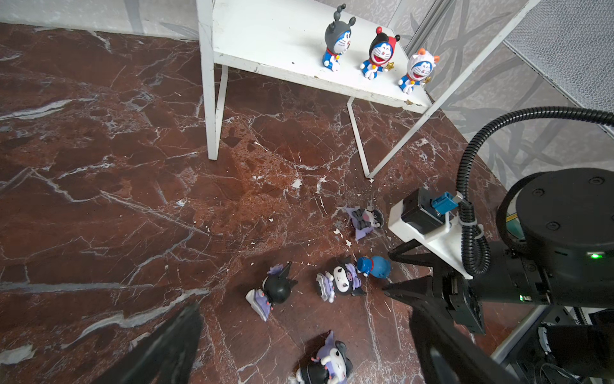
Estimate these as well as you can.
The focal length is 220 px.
The arm nudges the purple toy near 276,290 directly toward the blue toy near 376,266. In which image direction does the purple toy near 276,290 move, right or left?
Answer: Right
With a dark bar growing down from the image's top, would the purple toy near 276,290 stay uncovered longer than the blue-headed toy near 337,34?
Answer: Yes
